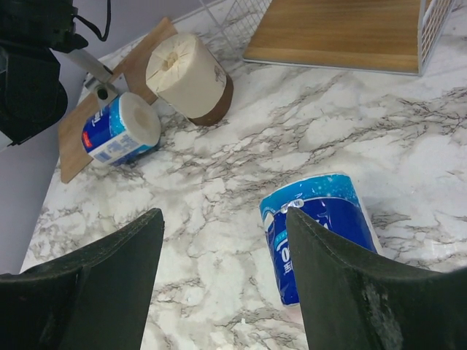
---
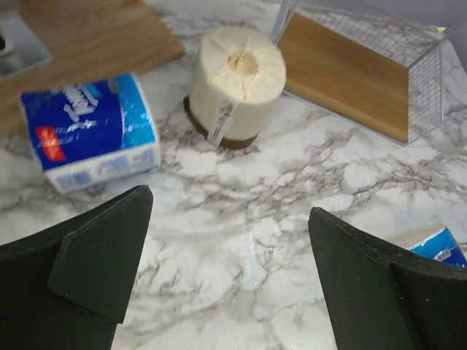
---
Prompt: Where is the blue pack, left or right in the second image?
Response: left

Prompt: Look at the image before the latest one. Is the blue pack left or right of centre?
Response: right

